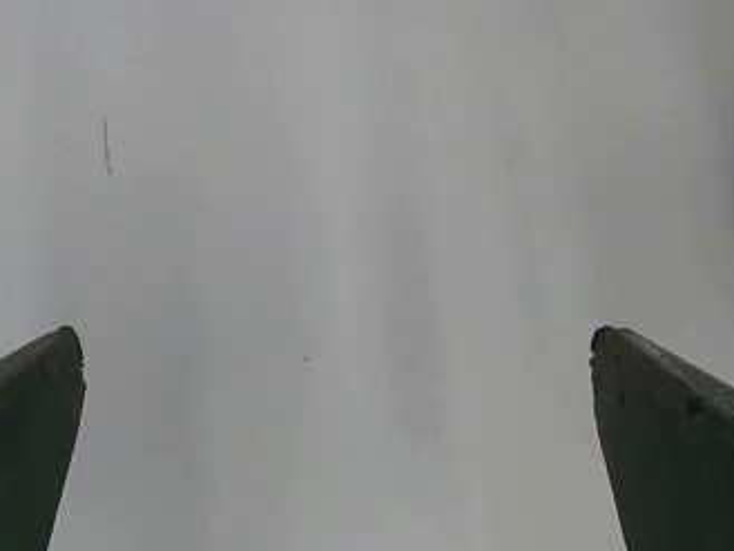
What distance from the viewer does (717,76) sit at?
38.8cm

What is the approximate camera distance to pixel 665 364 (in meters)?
0.124

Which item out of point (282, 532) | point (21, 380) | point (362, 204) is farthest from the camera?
point (362, 204)

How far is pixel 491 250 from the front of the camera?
0.365 m

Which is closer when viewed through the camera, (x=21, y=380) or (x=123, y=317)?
(x=21, y=380)

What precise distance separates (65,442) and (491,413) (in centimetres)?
23.3

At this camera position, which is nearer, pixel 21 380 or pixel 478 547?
pixel 21 380

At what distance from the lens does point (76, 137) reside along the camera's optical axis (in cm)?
36.5

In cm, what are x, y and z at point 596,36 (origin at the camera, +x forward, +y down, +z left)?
(38.9, -10.7, -10.3)

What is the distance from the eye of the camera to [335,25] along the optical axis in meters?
0.383

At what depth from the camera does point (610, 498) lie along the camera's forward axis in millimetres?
347

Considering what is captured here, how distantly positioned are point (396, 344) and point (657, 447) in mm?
236

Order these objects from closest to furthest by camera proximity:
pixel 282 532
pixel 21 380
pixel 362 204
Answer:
pixel 21 380
pixel 282 532
pixel 362 204

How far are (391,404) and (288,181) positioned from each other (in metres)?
0.102

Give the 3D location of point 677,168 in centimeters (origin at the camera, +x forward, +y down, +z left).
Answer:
(37.8, -4.6, -13.4)

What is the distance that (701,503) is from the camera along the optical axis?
0.345 ft

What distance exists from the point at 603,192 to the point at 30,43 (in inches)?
10.08

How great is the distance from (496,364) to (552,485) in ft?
0.169

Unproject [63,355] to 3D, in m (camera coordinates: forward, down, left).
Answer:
(0.142, 0.013, 0.050)

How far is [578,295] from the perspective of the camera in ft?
1.192

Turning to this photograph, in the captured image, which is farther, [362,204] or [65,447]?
[362,204]

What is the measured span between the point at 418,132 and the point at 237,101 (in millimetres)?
79

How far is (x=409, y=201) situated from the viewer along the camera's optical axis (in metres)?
0.368
